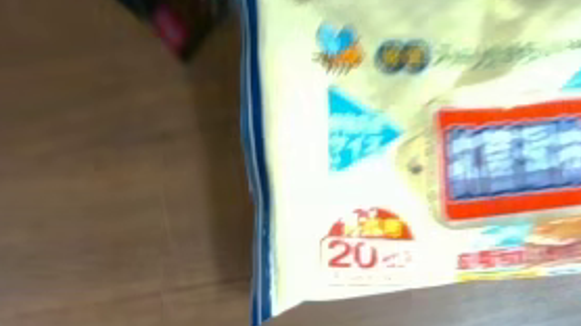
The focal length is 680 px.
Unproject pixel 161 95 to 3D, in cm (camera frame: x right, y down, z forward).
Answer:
(-4.8, -2.6, 26.7)

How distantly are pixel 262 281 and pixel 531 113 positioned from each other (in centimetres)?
12.2

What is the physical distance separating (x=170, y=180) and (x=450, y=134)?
110mm

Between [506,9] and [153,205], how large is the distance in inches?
6.19

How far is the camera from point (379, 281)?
26.1cm

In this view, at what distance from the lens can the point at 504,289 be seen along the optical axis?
1.008 feet

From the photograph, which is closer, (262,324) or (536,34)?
(536,34)

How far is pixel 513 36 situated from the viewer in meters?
0.251

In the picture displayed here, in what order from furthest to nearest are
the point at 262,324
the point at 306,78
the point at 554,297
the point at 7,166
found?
the point at 554,297 > the point at 262,324 > the point at 7,166 > the point at 306,78

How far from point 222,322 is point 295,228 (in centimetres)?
6.1

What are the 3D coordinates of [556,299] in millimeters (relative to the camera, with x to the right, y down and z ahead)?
(127, 65, 313)

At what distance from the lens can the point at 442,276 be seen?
0.258 meters

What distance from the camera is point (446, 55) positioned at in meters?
0.249

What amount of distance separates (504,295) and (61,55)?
215 millimetres

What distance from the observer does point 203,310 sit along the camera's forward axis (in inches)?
11.24

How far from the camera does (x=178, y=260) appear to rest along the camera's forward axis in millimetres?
280

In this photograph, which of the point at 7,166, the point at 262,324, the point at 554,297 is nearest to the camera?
the point at 7,166

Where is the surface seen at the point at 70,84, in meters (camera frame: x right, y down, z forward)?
(-0.081, -0.029, 0.261)

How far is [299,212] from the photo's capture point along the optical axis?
25.2 centimetres

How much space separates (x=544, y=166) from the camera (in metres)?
0.256

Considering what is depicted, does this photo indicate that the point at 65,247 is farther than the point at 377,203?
Yes

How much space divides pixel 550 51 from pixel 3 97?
0.672ft
